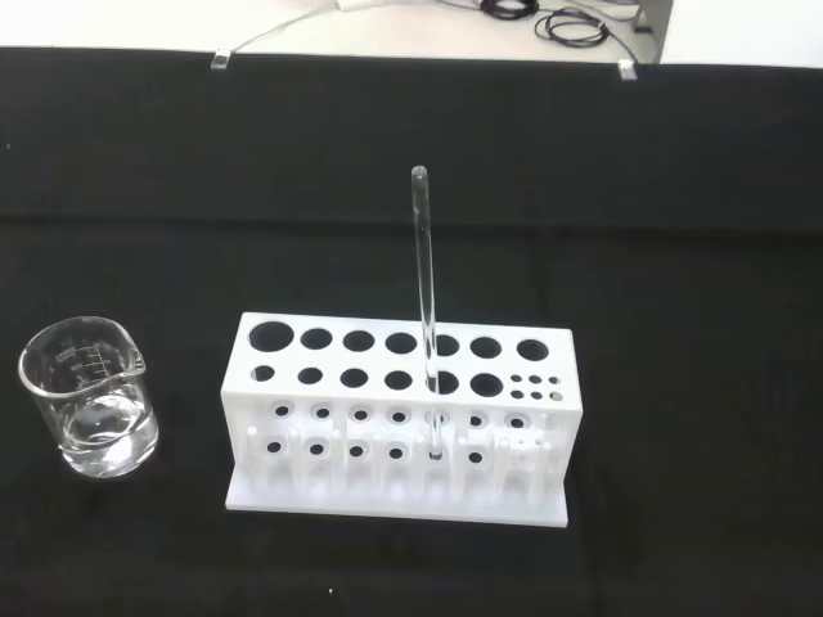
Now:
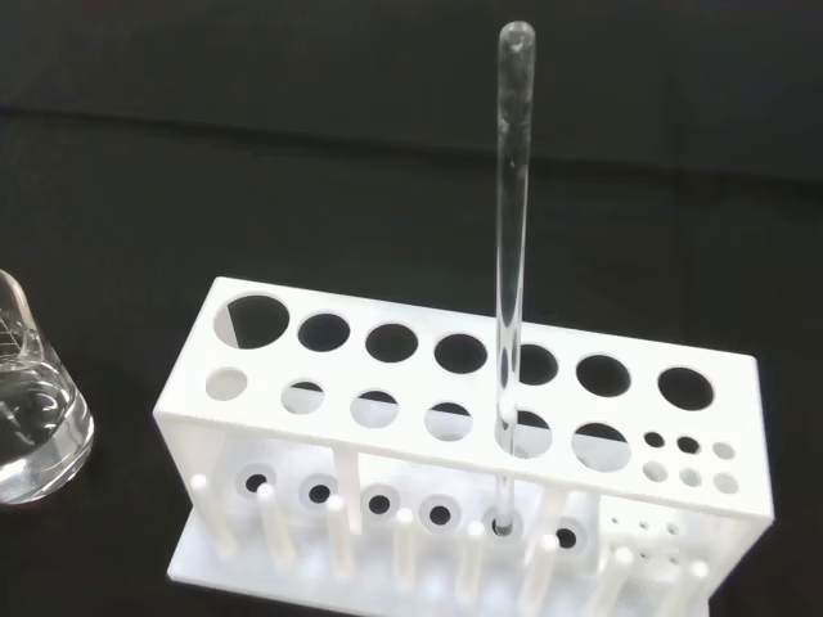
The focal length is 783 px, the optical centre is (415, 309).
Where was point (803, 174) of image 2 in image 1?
[615, 221]
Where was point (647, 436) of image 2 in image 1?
[512, 377]
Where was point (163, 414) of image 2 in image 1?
[227, 393]
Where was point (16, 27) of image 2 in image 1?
[31, 154]
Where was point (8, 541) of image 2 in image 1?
[114, 500]
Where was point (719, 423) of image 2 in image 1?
[551, 366]
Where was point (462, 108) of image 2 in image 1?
[380, 193]
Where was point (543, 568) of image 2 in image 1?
[461, 461]
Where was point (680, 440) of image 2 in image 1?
[530, 377]
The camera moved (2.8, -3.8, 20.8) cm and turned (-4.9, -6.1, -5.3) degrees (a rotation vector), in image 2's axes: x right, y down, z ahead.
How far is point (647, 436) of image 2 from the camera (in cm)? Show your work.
Same point in image 1: (512, 377)
Lens distortion: small
With the camera's turn undone = (512, 377) rotated by (4.9, 6.1, 5.3) degrees = (594, 323)
Parallax in y = 323 - 436 = -113 px
Pixels from centre = 323 - 309 = 14 px
Depth = (focal length * move down - pixels from centre * move ahead) / parallax = (783 * (-3.8) - 14 * 20.8) / (-113) = (-2975.4 - 291.2) / (-113) = -3266.6 / (-113) = 28.9 cm
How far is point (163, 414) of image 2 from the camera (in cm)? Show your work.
Same point in image 1: (227, 393)
Lens distortion: small
With the camera's turn undone = (227, 393) rotated by (4.9, 6.1, 5.3) degrees = (310, 311)
Parallax in x = 310 - 163 = 147 px
Pixels from centre = 310 - 415 = -105 px
Depth = (focal length * move right - pixels from centre * move ahead) / parallax = (783 * 2.8 - (-105) * 20.8) / 147 = (2192.4 - (-2184)) / 147 = 4376.4 / 147 = 29.8 cm
